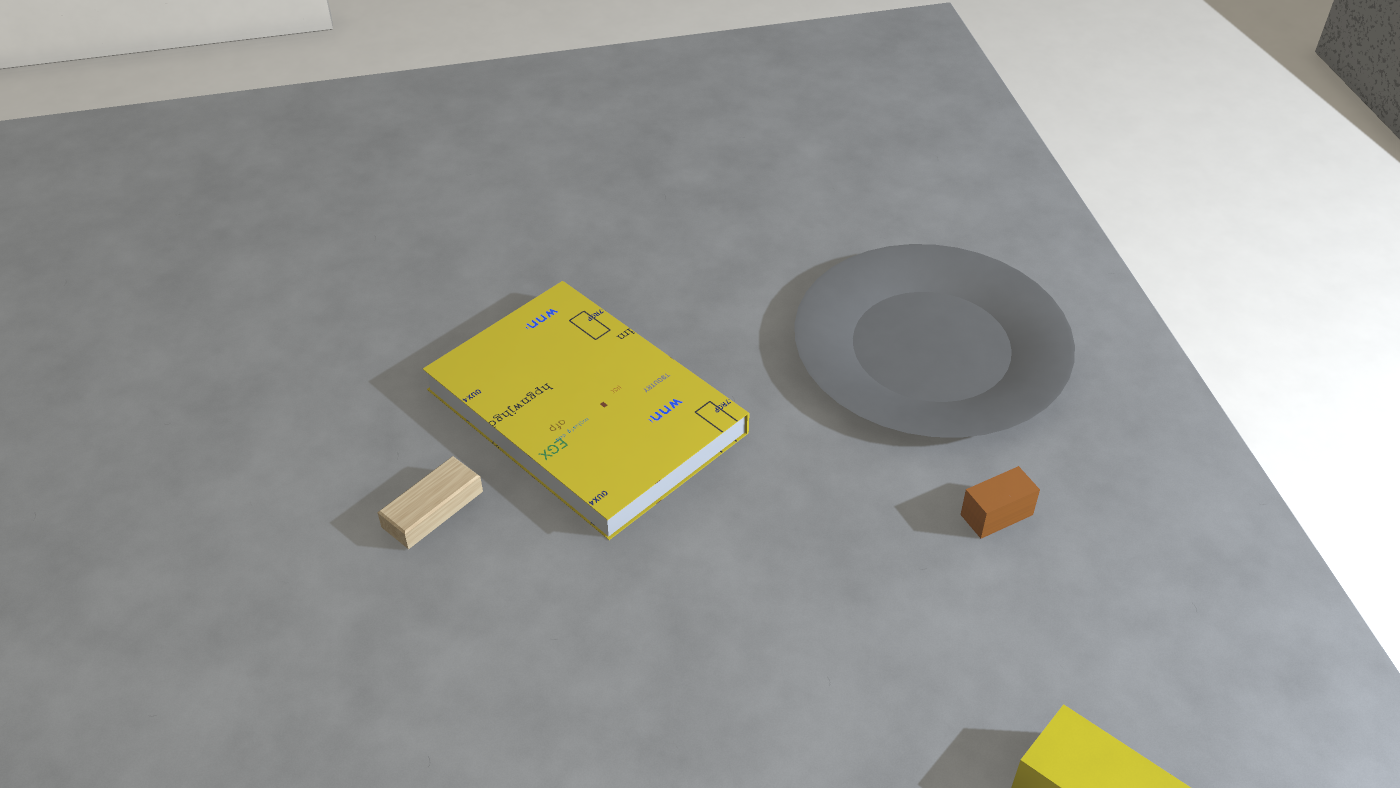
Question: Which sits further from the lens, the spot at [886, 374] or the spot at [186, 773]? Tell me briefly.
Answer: That would be the spot at [886, 374].

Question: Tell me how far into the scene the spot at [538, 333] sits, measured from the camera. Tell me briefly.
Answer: Roughly 102.3cm from the viewpoint.

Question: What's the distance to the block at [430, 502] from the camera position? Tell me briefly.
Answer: 91.6cm or so.

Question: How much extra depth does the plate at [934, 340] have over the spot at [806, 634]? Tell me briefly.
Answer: About 17.7cm.

